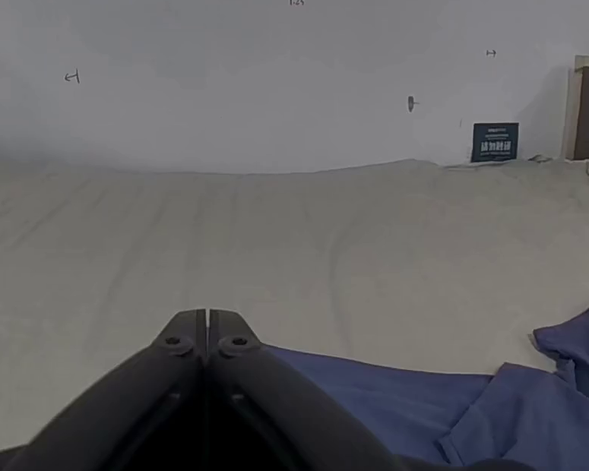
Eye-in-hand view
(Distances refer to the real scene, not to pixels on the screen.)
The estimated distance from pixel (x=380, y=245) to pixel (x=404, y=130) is 60 centimetres.
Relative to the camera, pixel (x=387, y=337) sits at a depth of 52 centimetres.
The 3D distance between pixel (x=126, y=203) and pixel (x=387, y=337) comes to 61 centimetres.
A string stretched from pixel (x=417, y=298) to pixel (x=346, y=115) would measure 72 centimetres.
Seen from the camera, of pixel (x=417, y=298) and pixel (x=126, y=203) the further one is pixel (x=126, y=203).
